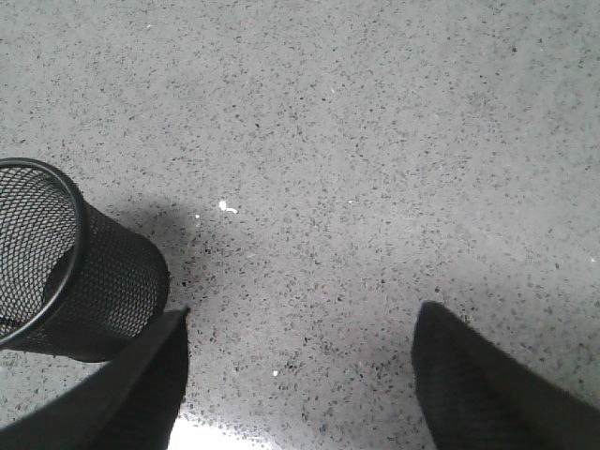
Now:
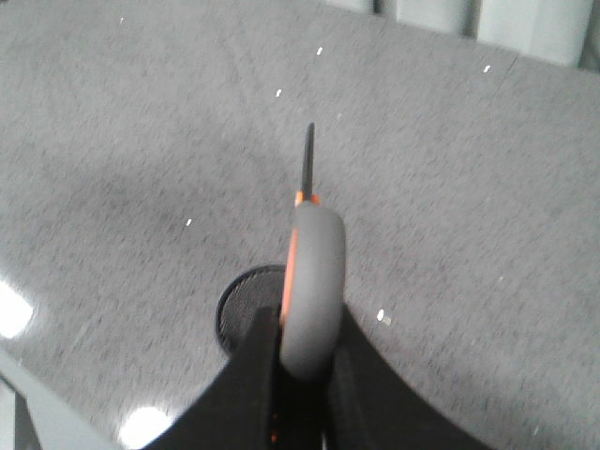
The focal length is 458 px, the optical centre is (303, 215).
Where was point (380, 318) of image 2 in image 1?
[219, 208]
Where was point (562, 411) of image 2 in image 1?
[476, 253]
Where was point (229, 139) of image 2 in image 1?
out of view
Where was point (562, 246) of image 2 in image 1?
[435, 46]
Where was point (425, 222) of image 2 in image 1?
[257, 66]
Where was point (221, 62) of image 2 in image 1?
out of view
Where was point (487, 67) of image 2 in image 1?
out of view
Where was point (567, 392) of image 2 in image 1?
[477, 227]
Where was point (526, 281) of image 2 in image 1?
[399, 104]
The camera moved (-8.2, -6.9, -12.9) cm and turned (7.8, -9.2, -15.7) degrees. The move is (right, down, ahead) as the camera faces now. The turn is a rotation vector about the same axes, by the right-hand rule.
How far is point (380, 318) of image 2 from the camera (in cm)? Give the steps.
In image 1: (219, 208)
Lens distortion: small
Without the rotation = (219, 208) rotated by (-7.8, 9.2, 15.7) degrees = (289, 257)
Shift in x = 289 - 380 = -91 px
Pixels from centre = 289 - 303 = -14 px
Depth = (focal length × move right - pixels from centre × move ahead) / shift = (458 × (-8.2) - (-14) × (-12.9)) / (-91) = (-3755.6 - 180.6) / (-91) = -3936.2 / (-91) = 43.3 cm
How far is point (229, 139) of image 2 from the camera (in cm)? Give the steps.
In image 1: out of view, so can't triangulate
Depth by eye ≈ 58.3 cm
